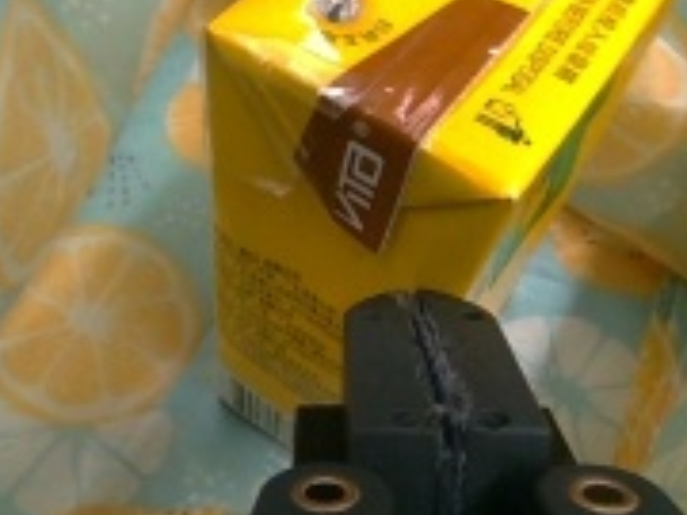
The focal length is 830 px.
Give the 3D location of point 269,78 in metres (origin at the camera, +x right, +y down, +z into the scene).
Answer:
(-0.009, -0.022, 0.105)

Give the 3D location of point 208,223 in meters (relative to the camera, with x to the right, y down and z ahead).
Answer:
(-0.033, -0.008, 0.202)

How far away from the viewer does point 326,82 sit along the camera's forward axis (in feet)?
0.38

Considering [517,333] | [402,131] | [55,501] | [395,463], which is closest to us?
[395,463]

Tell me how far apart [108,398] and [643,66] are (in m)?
0.13

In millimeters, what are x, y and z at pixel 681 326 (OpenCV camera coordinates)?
(82, 17, 201)

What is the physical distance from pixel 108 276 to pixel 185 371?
3.0 centimetres

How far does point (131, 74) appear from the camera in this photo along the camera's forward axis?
164 millimetres

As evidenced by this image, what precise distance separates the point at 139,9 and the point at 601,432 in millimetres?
136

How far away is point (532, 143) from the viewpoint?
0.12 metres

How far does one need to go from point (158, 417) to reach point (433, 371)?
0.350 ft

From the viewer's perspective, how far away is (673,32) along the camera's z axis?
17.3 centimetres

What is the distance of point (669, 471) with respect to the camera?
15.1 cm

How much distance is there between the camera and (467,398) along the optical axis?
0.08 m

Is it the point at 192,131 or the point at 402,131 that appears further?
the point at 192,131

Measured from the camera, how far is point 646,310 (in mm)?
206

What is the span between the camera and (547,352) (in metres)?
0.20

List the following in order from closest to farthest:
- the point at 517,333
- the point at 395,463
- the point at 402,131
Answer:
the point at 395,463
the point at 402,131
the point at 517,333

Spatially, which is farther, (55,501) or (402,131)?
(55,501)

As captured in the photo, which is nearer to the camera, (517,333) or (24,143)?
(24,143)

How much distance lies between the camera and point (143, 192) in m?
0.20
